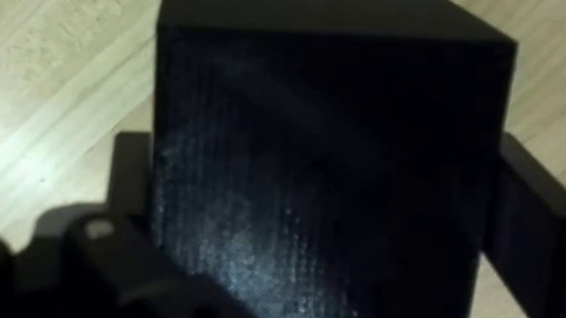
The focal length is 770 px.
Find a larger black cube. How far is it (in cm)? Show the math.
Pixel: (334, 76)
Opposite edges: (154, 148), (496, 167)
Size in the image = √((496 - 154)² + (167 - 148)²) = 343 px
Actual size ≈ 6.4 cm
Depth = focal length × actual size / size in the image = 770 × 6.4 / 343 = 14.4 cm
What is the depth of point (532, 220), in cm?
13.7
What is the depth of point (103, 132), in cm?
32.0
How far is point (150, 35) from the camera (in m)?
0.304
